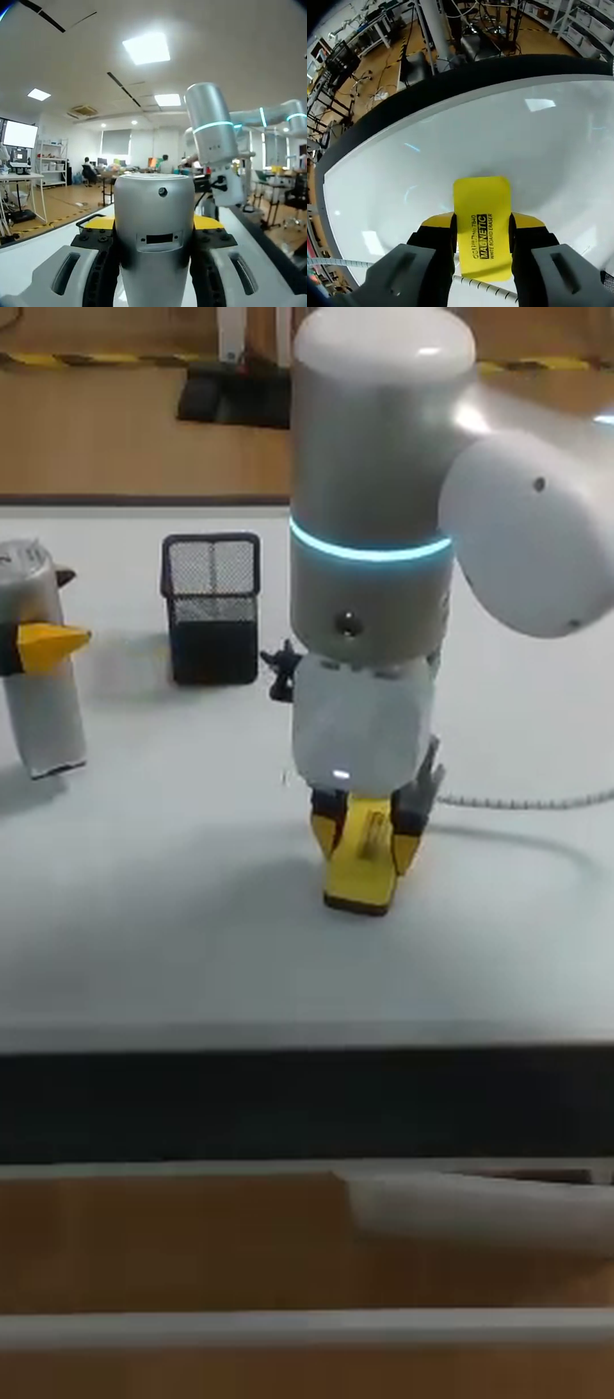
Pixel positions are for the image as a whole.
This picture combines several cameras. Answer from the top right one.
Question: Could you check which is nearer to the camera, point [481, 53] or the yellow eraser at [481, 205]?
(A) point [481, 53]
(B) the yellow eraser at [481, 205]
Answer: (B)

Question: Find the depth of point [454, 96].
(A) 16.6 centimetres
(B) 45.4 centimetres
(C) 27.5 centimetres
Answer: (A)

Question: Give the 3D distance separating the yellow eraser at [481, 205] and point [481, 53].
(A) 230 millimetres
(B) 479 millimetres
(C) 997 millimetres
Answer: (C)

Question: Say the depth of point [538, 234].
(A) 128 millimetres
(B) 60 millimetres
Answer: (B)

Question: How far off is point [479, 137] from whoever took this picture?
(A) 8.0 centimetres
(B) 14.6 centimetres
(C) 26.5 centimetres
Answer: (B)

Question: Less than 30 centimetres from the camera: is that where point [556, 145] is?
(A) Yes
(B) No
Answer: (A)

